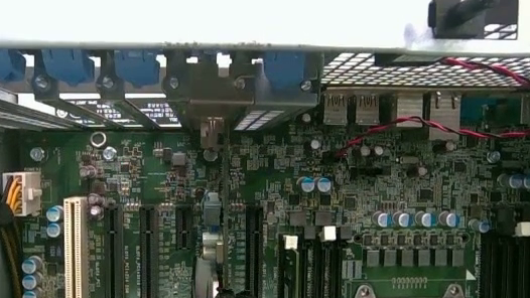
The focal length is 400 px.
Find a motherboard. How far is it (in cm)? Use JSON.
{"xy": [355, 243], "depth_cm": 23.6}
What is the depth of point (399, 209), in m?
0.237
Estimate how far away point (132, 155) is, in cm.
23.1
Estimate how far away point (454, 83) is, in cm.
19.0
